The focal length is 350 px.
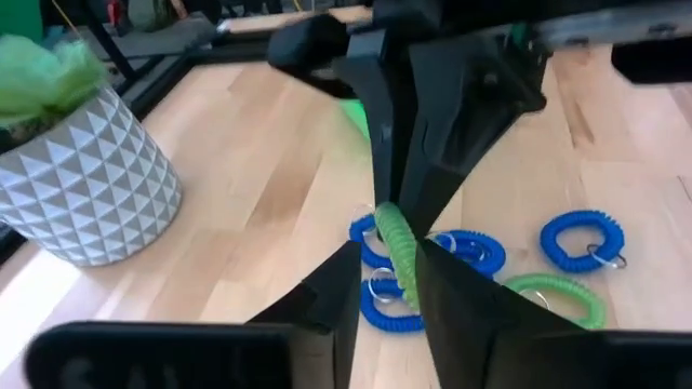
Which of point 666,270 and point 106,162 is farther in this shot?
point 106,162

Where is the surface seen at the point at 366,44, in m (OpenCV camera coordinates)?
(0.007, -0.066, 0.150)

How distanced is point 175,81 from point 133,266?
1.142 ft

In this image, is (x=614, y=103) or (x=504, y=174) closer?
(x=504, y=174)

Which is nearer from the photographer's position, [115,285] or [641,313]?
[641,313]

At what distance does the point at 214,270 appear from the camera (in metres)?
0.29

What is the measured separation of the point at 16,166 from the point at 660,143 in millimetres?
496

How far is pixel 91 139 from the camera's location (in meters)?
0.26

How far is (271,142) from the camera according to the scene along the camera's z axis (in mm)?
400

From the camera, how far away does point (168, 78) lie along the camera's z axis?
53.7 centimetres

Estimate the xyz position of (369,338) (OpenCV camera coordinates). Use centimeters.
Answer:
(1.3, 9.3, 23.1)

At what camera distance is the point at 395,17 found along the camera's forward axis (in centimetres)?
14.2

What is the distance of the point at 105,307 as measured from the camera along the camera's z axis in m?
0.29

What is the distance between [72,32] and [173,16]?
0.94m

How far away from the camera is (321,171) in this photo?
1.154 feet

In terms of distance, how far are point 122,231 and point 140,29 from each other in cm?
399.0

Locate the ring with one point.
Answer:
[395, 243]

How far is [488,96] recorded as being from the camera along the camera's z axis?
0.14 metres
